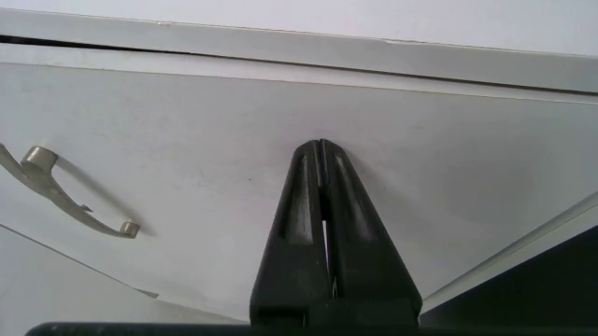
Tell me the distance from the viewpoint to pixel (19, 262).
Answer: 93.8 centimeters.
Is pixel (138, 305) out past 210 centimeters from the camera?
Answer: No.
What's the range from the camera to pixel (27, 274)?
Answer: 91.8 centimeters.
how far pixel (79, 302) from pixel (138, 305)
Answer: 17.1 centimeters.
